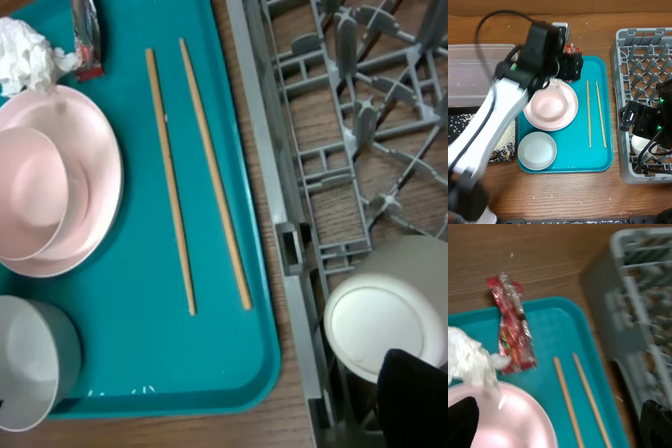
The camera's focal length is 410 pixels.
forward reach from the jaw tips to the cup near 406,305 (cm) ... 8.4
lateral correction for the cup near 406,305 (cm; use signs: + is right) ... 10.4
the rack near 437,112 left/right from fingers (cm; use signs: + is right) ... 16.5
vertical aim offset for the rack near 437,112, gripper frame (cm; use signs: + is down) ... -2.7
